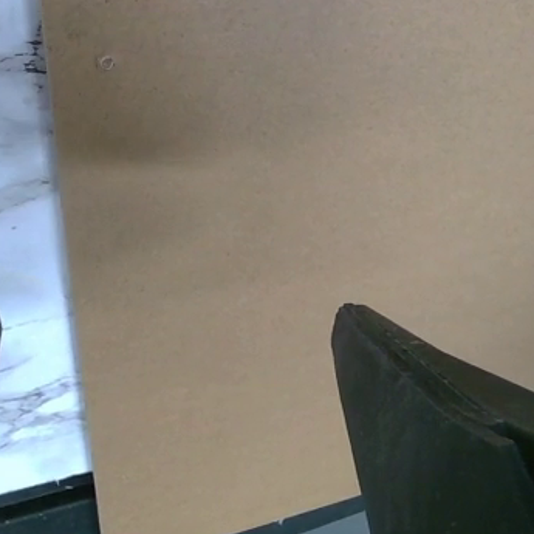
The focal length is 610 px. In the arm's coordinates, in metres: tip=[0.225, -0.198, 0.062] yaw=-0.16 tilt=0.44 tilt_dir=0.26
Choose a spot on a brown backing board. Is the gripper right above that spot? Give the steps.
Brown backing board: pixel (392, 89)
Spot straight below the gripper: (112, 213)
Error right in the image: about 0.088 m
Error up in the image: about 0.027 m
Image right, in the arm's axes = (cos(yaw), sin(yaw)) = (cos(-0.16), sin(-0.16)) = (0.987, -0.159)
Image up, in the arm's axes = (-sin(yaw), cos(yaw)) = (0.159, 0.987)
Move = error right * image right + error up * image up = 0.088 * (0.987, -0.159) + 0.027 * (0.159, 0.987) = (0.091, 0.013) m
Goal = tip + move = (0.225, -0.198) + (0.091, 0.013) = (0.316, -0.185) m
Distance to move = sqrt(0.091^2 + 0.013^2) = 0.092 m
Lined up (within 0.02 m)? 0.092 >= 0.02, so no
